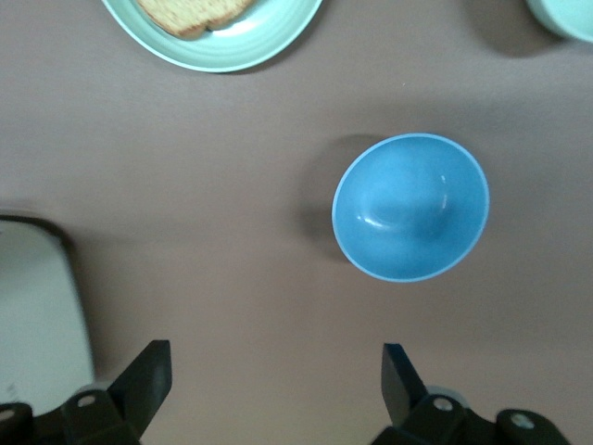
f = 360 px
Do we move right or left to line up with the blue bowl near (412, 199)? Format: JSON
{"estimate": "right"}

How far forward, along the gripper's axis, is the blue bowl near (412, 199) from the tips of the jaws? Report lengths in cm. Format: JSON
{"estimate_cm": 20.3}

